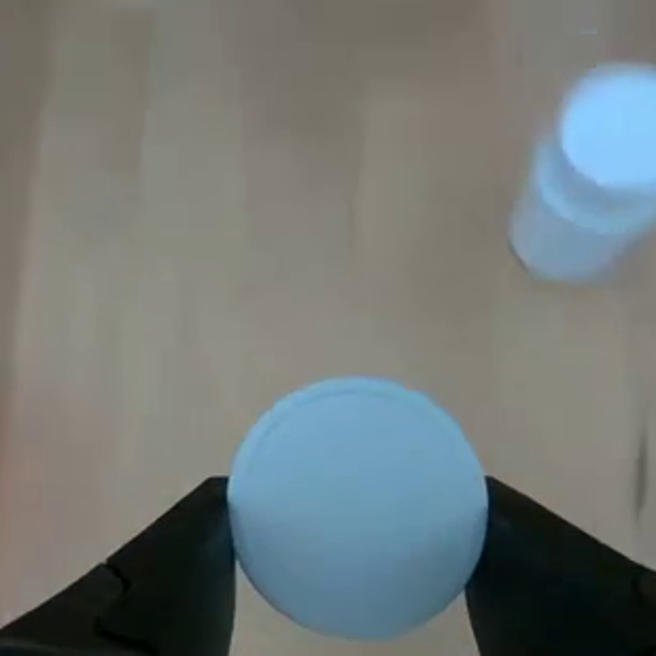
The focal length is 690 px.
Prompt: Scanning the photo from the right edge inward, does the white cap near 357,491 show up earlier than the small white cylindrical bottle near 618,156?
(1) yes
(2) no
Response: (2)

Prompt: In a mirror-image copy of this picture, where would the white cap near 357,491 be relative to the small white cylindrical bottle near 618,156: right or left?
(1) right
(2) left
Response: (1)

